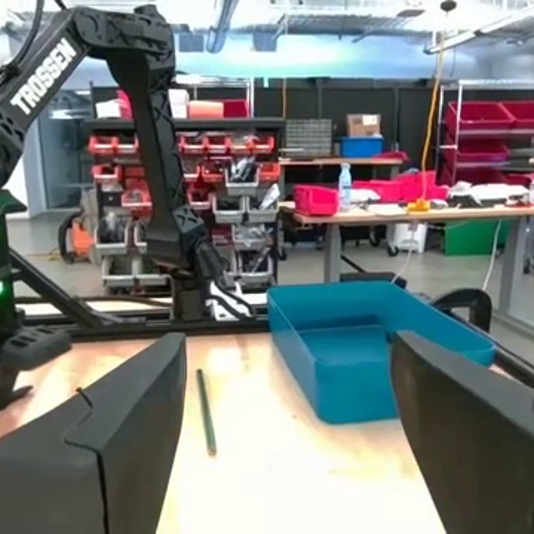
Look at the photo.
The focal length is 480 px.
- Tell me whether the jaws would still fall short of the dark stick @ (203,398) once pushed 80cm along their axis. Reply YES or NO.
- NO
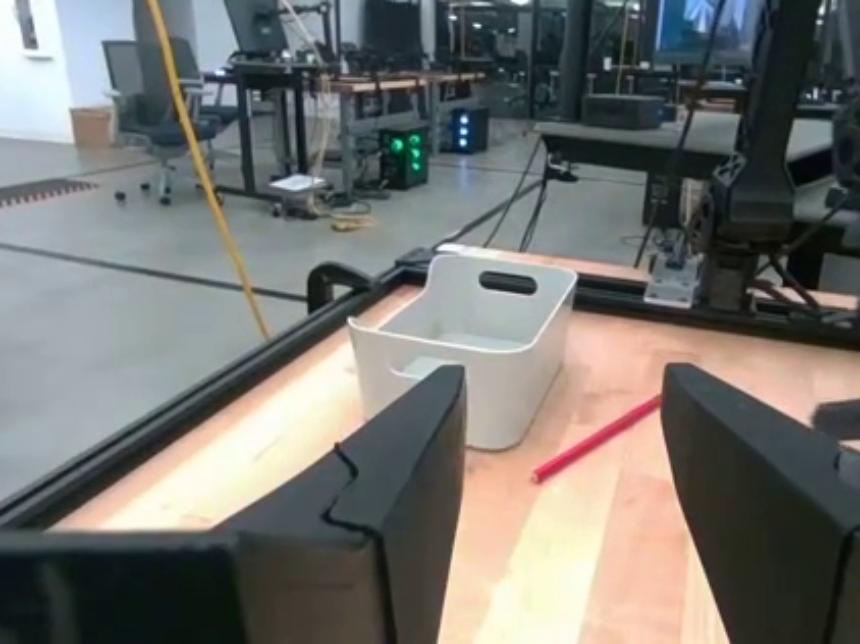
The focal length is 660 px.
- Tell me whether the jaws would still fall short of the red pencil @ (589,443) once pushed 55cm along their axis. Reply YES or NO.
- NO
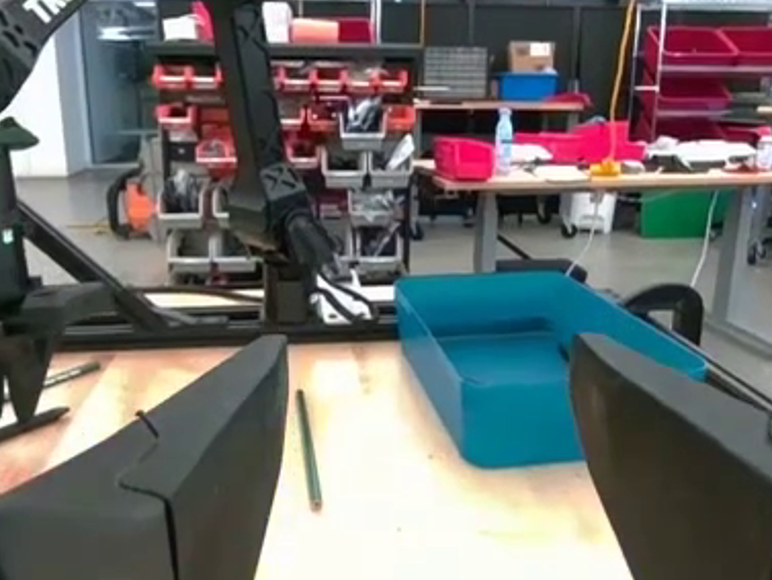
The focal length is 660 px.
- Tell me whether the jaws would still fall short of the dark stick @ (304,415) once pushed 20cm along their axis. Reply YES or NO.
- YES
